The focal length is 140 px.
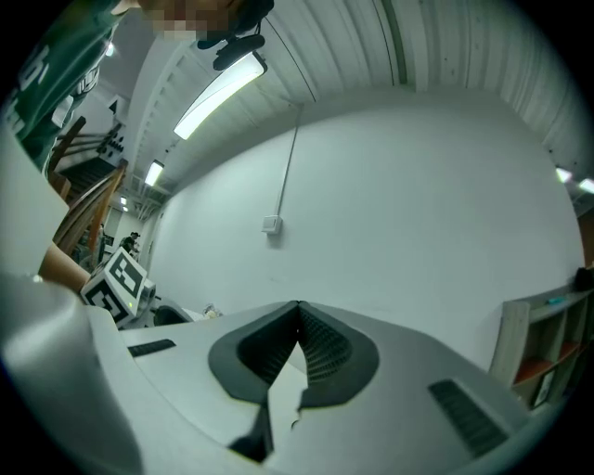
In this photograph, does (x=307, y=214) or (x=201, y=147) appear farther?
(x=201, y=147)

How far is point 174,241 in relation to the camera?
1468 mm

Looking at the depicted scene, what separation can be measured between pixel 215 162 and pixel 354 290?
2019mm

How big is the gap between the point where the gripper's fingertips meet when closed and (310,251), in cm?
48.1

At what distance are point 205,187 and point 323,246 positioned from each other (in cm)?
157.0

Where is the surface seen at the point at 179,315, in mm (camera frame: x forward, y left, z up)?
(188, 216, -146)

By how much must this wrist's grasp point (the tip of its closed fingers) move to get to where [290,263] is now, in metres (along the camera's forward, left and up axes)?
(0.503, 0.031, -0.073)

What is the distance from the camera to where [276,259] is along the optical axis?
0.652 metres

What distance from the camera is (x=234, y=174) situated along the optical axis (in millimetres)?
1140

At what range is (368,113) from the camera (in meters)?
0.672

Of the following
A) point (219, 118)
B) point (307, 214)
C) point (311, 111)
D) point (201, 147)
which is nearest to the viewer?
point (307, 214)

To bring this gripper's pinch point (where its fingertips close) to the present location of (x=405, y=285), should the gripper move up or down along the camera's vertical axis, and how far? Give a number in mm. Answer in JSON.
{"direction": "down", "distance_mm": 113}

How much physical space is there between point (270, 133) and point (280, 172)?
2.000ft

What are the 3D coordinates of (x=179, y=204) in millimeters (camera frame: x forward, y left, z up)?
(1849, 1929, 500)

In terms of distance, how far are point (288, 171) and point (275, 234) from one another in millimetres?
403

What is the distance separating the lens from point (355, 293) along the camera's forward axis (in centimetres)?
45.4

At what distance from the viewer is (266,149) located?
3.344ft

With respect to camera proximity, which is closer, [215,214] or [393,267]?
[393,267]

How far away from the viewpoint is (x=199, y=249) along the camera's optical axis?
1056 mm

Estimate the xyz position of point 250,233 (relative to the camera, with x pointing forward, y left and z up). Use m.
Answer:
(0.792, 0.282, 0.012)

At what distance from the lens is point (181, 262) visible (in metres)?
1.189

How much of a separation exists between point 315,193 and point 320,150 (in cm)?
30.4

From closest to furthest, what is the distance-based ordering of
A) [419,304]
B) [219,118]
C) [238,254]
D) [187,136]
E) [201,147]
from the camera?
[419,304] → [238,254] → [187,136] → [219,118] → [201,147]

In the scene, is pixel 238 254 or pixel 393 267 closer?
pixel 393 267

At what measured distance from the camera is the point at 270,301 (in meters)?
0.597

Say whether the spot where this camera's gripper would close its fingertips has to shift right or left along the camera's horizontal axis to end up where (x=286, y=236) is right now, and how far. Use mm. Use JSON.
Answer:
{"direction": "left", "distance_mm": 52}

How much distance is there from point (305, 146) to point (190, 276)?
1363 millimetres
